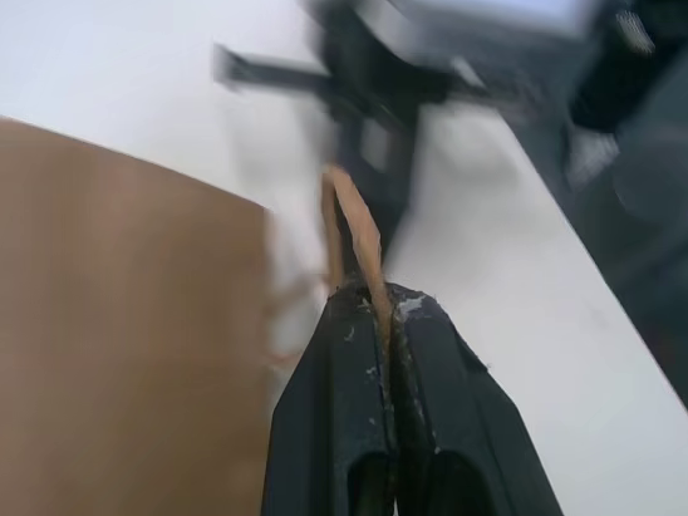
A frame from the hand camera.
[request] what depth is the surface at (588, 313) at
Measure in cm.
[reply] It's about 20.4 cm away.
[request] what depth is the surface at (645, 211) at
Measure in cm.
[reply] It's about 36.1 cm away.
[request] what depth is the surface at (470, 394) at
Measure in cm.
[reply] It's about 6.5 cm away.
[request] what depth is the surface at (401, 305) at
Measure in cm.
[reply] It's about 7.8 cm away.
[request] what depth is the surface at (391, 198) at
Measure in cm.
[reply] It's about 16.8 cm away.
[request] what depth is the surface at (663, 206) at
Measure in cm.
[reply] It's about 35.4 cm away.
